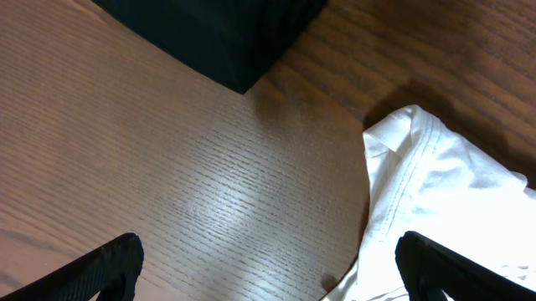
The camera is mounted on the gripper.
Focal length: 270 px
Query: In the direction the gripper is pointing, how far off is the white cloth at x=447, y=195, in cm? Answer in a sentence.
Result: Along the tool axis, the white cloth at x=447, y=195 sits beyond the tool tip by 6.8 centimetres.
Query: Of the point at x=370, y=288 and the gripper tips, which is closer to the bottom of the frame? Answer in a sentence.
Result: The point at x=370, y=288 is closer to the bottom edge than the gripper tips.
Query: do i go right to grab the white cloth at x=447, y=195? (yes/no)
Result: yes
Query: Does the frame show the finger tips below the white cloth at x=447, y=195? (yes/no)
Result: Yes.
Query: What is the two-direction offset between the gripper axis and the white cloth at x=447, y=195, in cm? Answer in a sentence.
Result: The alignment correction needed for the white cloth at x=447, y=195 in the gripper's own frame is 11.1 centimetres to the right and 2.6 centimetres down.
